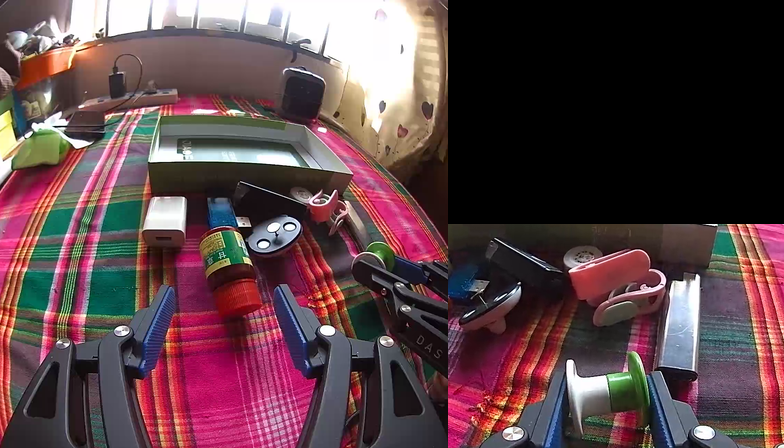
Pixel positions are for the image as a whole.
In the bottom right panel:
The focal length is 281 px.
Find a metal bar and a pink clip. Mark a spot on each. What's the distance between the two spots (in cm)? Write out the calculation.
Metal bar: at (679, 322), depth ≈ 15.1 cm
Pink clip: at (608, 273), depth ≈ 15.9 cm
Gap across the image ≈ 4.8 cm
Depth gap = 15.9 - 15.1 = 0.8 cm
Total distance = √(gap across the image² + depth gap²) = √(4.8² + 0.8²) = 4.9 cm
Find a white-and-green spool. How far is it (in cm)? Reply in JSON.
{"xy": [606, 391], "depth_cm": 10.7}
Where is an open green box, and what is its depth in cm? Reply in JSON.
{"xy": [574, 231], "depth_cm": 19.7}
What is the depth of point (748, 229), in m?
0.231
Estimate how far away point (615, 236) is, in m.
0.194
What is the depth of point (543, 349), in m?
0.156
